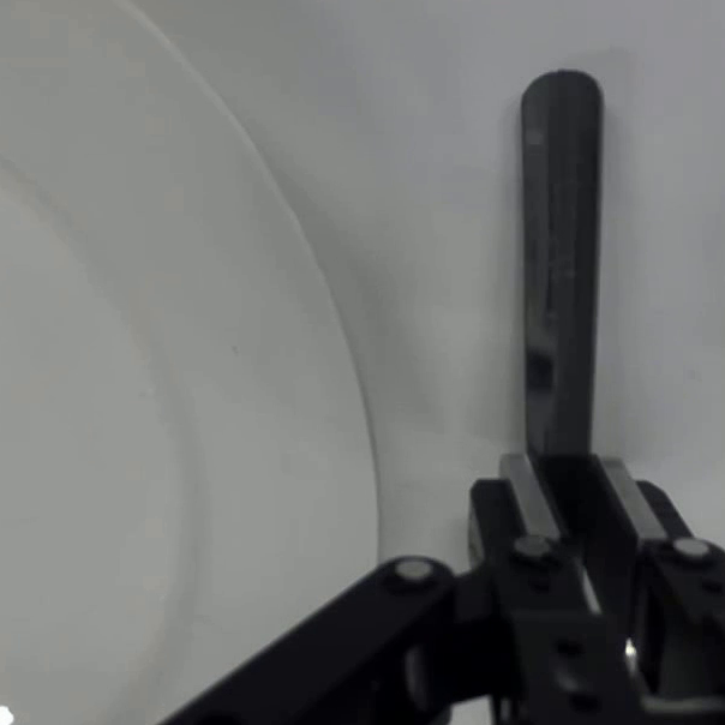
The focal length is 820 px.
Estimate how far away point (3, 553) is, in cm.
19.5
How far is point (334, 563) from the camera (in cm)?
18.0
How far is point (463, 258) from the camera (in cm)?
17.4
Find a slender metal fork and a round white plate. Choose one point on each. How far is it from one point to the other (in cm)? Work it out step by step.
Slender metal fork: at (563, 257), depth ≈ 15.9 cm
Round white plate: at (270, 341), depth ≈ 17.2 cm
Gap across the image ≈ 6.1 cm
Depth gap = 17.2 - 15.9 = 1.3 cm
Straight-line distance = √(gap across the image² + depth gap²) = √(6.1² + 1.3²) = 6.2 cm
